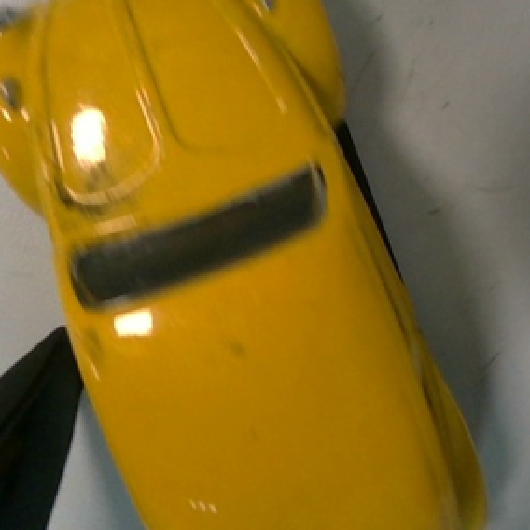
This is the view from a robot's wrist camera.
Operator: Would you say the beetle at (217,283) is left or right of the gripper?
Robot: Left
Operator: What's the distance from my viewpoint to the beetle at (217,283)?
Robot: 75 mm
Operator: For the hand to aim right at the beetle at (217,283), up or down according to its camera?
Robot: Up
